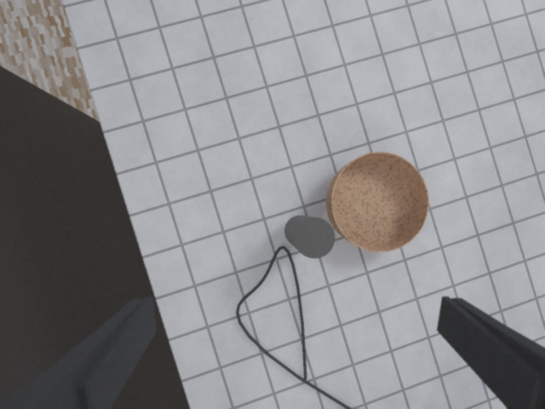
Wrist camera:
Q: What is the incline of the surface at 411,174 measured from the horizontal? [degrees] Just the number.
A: 86
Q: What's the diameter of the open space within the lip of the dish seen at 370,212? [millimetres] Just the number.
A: 109
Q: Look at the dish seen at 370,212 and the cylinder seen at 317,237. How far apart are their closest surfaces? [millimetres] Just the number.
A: 17
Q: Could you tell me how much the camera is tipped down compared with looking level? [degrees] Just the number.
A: 86
